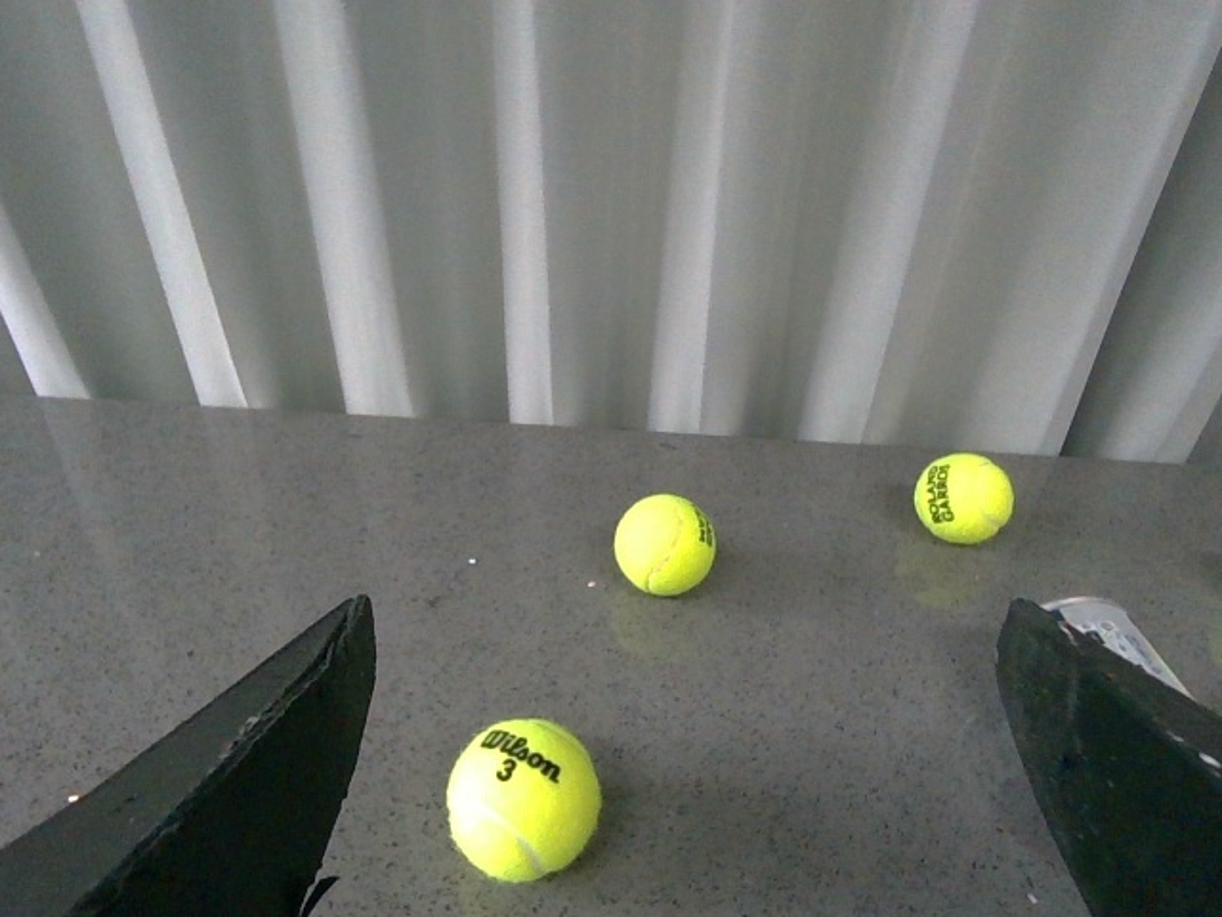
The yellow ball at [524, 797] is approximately 6.8 centimeters in width.
